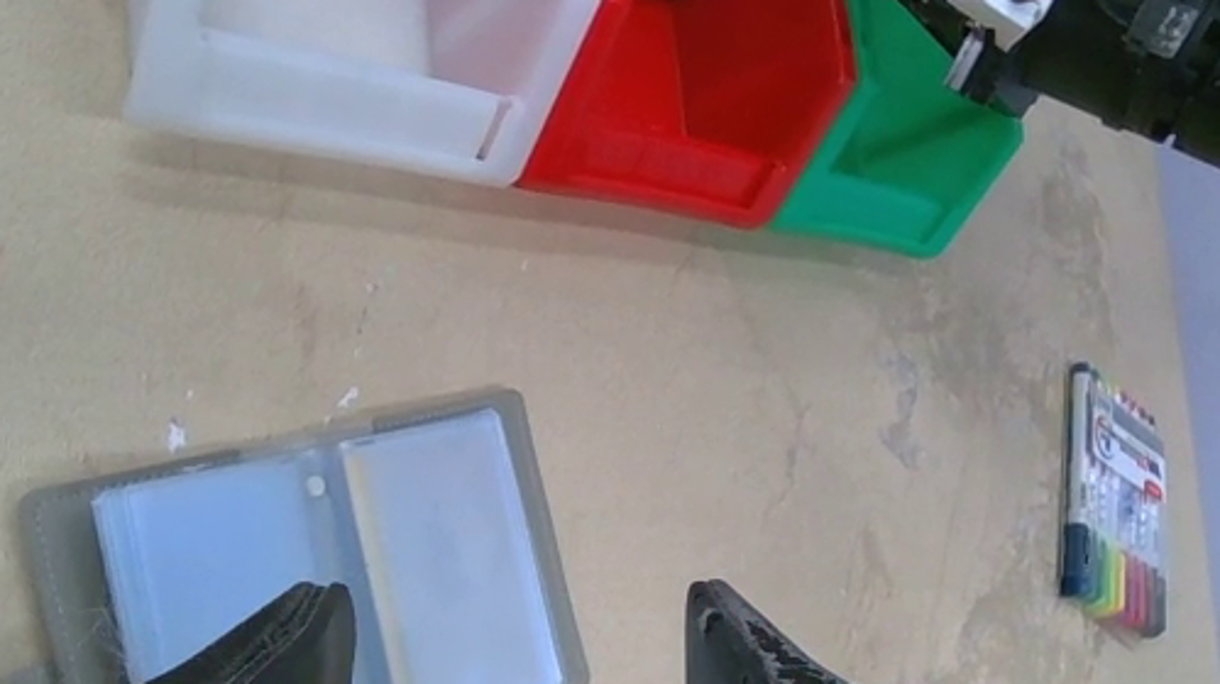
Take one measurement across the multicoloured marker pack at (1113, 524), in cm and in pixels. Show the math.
Real span ≈ 14.2 cm
Edges: (1113, 389), (1113, 626)
Apparent span = 626 - 389 = 237 px
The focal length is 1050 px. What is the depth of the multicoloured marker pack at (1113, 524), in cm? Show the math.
Distance from the camera = focal length · real span / apparent span = 1050 · 14.2 / 237 = 62.9 cm
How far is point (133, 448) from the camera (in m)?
0.28
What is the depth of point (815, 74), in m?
0.38
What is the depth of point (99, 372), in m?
0.28
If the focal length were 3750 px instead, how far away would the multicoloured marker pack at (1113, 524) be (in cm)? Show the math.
Distance from the camera = focal length · real span / apparent span = 3750 · 14.2 / 237 = 224.7 cm
